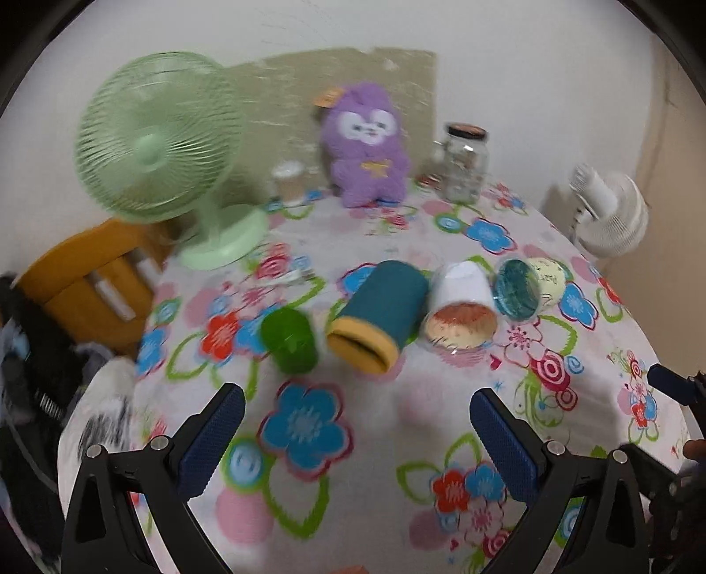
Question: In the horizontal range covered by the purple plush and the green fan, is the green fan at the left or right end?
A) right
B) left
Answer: B

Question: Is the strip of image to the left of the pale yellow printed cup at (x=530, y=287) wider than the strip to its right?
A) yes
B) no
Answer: A

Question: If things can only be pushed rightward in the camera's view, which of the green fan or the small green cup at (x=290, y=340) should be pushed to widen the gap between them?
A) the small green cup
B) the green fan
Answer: A

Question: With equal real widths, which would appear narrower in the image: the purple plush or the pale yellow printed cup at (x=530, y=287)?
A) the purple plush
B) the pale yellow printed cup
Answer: A

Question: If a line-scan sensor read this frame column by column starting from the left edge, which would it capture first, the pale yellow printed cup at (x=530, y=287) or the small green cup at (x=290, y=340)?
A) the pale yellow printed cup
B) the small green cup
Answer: B

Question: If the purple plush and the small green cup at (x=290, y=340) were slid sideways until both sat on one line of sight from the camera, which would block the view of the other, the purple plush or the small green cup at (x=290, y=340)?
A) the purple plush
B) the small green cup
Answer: B

